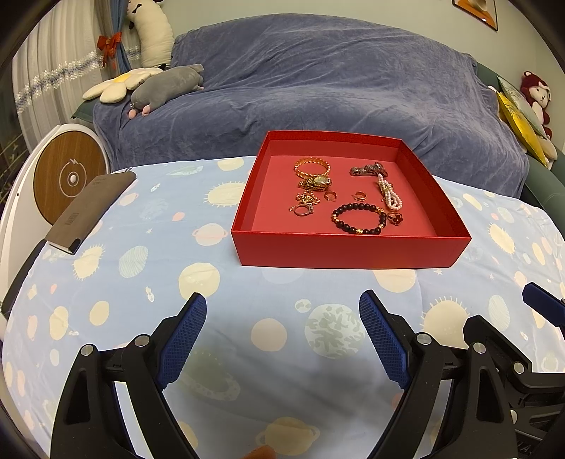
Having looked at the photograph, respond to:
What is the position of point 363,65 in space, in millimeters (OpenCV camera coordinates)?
(403, -865, 793)

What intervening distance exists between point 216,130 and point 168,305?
736mm

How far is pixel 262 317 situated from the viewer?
7.09 inches

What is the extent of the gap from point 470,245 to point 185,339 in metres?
0.329

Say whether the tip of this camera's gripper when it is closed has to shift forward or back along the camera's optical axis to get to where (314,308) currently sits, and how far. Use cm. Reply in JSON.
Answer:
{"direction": "forward", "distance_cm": 5.4}

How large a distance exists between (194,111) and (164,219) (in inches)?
26.82

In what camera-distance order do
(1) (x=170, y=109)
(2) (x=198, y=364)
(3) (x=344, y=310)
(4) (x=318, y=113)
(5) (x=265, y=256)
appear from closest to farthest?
1. (2) (x=198, y=364)
2. (3) (x=344, y=310)
3. (5) (x=265, y=256)
4. (4) (x=318, y=113)
5. (1) (x=170, y=109)

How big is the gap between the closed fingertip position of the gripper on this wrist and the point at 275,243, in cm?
6.5

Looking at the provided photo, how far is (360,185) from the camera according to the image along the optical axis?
30.7cm

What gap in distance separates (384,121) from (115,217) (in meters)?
0.813

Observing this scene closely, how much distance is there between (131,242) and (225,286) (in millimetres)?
160

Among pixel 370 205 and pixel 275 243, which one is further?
pixel 370 205

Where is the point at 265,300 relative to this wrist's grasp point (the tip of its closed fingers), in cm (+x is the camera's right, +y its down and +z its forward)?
(-1.6, 2.2, 6.1)

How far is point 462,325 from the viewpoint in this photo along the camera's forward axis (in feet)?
0.499

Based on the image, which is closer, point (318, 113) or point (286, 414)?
point (286, 414)

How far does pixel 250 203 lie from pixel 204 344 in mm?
156

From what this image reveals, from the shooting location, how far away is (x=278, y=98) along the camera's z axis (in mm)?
703

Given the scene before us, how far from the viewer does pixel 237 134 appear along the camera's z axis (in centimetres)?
73.8

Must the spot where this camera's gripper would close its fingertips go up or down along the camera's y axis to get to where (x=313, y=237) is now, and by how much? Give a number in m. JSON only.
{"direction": "up", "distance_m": 0.034}

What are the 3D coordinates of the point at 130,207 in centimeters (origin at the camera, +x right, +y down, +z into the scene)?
(-25.3, -4.9, 29.5)

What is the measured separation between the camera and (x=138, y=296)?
19.1 centimetres

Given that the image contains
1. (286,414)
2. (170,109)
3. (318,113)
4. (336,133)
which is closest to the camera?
(286,414)

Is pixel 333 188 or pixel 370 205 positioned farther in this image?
pixel 333 188

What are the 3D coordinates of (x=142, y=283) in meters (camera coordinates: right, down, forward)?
(-0.156, 0.051, 0.202)

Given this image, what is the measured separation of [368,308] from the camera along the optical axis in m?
0.098

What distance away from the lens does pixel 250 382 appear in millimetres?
141

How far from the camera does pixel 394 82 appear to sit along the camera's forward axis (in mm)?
794
